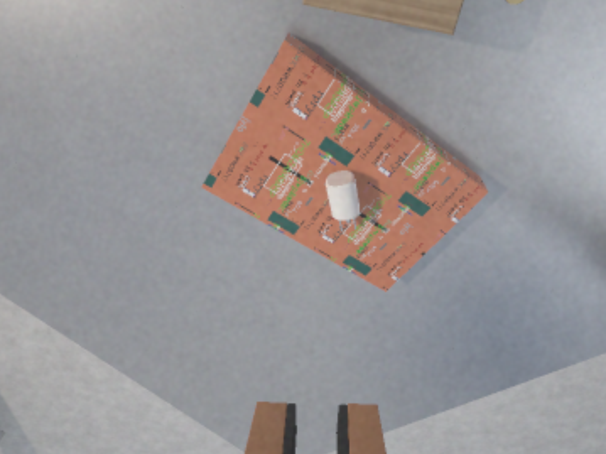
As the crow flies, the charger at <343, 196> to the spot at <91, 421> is 2111 mm.
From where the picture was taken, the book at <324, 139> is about 373 mm away.
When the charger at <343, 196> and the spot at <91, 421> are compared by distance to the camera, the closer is the charger at <343, 196>.
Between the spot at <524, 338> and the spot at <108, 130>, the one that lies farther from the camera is the spot at <524, 338>.
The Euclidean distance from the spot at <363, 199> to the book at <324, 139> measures 68 mm.
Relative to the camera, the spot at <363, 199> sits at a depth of 400 mm.
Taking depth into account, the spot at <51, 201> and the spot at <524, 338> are 572 mm apart.
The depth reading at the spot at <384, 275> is 446 mm.
